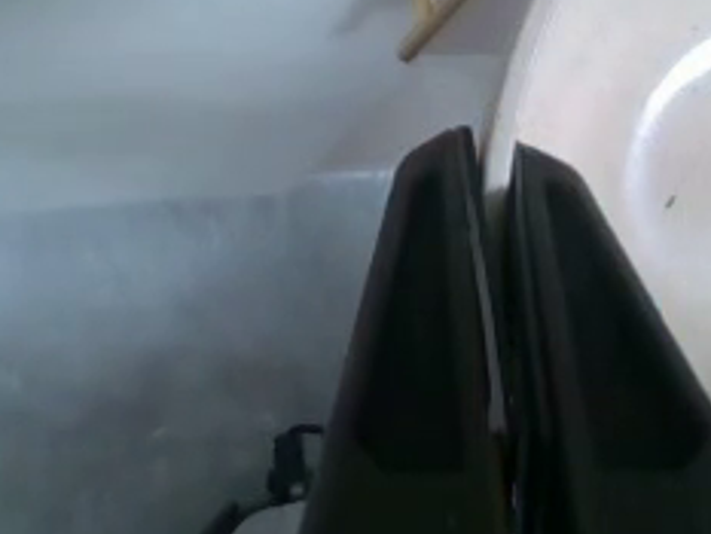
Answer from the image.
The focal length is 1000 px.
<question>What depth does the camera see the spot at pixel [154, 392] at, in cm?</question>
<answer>about 96.1 centimeters</answer>
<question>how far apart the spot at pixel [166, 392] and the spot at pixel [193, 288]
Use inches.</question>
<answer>about 4.0 inches</answer>
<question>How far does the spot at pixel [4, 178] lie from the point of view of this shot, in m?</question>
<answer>about 0.725 meters</answer>
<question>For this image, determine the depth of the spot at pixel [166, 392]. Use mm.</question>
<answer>about 964 millimeters</answer>
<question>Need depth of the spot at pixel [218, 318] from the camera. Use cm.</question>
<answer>about 98.5 centimeters</answer>
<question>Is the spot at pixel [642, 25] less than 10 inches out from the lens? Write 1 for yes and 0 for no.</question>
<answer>1</answer>
